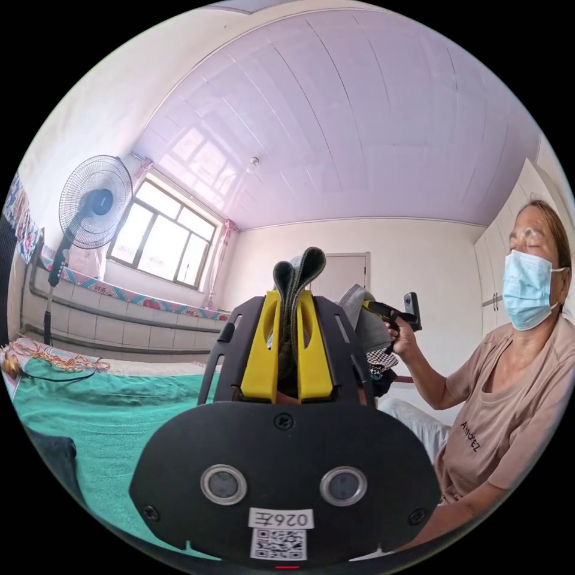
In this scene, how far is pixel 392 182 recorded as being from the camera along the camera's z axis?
244.2cm

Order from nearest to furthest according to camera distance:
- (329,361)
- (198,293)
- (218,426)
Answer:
(218,426), (329,361), (198,293)

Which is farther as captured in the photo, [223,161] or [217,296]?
[217,296]

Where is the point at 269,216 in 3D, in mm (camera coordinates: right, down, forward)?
(-512, -2041, 4292)

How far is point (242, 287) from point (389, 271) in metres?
3.611

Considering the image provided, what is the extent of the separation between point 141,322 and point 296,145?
10.597 ft

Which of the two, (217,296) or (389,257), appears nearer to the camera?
(389,257)

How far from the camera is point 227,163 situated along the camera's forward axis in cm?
263.7

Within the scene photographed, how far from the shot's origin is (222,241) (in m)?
4.365

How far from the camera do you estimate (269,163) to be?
2637mm

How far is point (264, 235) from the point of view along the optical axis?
4662mm

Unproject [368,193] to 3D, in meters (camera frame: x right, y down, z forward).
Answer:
(1.629, -2.023, 2.917)

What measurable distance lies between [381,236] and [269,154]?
9.588 ft

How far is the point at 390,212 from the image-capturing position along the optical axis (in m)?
3.264

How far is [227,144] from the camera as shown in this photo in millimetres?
2212

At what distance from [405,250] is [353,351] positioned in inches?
161.33

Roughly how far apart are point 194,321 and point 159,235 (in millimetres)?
2805

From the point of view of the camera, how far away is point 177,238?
3.459 m

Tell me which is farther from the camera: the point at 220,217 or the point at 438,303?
the point at 220,217

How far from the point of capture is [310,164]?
2529mm

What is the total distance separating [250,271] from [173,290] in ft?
6.626

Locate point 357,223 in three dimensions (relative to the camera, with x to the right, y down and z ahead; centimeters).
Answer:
(167.8, -167.8, 376.1)

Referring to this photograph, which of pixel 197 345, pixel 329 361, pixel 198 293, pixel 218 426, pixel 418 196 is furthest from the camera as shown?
pixel 198 293
